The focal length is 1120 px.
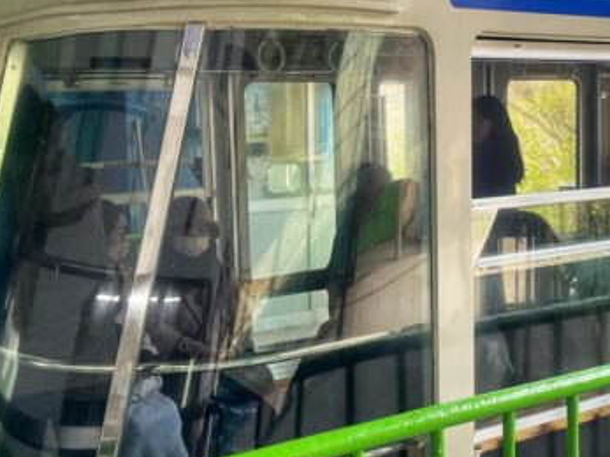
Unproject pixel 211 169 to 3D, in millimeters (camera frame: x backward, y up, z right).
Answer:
(-2071, 107, -167)

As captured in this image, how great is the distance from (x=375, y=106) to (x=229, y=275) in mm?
437

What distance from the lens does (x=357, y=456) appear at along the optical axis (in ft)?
5.95

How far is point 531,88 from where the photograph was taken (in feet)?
8.11

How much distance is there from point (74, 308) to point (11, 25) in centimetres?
60

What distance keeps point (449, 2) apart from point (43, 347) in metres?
1.02

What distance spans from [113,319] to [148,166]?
0.28 meters

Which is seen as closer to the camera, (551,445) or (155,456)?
(155,456)

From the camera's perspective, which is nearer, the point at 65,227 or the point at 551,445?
the point at 65,227

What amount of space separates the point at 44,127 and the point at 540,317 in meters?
1.15

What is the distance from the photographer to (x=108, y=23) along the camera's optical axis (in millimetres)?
2125

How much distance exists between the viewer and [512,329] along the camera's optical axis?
8.08 feet

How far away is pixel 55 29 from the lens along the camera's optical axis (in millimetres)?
2200

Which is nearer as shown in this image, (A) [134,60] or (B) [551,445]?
(A) [134,60]

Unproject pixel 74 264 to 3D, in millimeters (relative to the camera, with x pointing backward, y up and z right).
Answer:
(-2150, -67, -424)

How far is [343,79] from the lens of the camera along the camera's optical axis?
2.17 m

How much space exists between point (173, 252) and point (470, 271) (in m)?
0.61

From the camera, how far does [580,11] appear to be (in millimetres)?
2376

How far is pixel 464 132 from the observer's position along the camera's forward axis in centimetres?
225

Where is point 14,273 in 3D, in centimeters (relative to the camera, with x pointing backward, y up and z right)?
(-221, -9, -55)

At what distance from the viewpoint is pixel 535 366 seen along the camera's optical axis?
2537 millimetres
